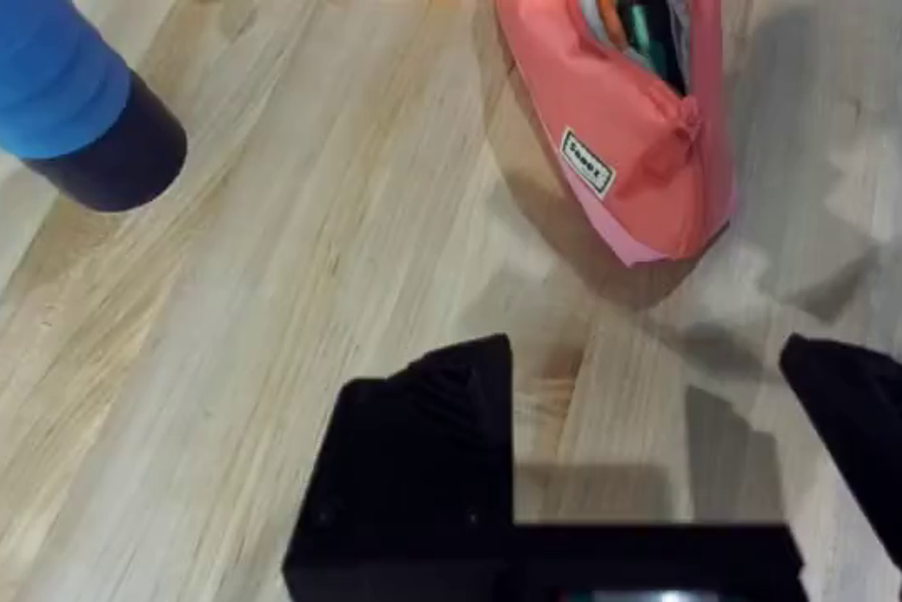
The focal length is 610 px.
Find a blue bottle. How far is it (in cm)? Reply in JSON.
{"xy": [62, 93], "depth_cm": 27.8}
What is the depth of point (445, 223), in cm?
34.8
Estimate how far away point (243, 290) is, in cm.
33.7
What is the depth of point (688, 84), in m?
0.267
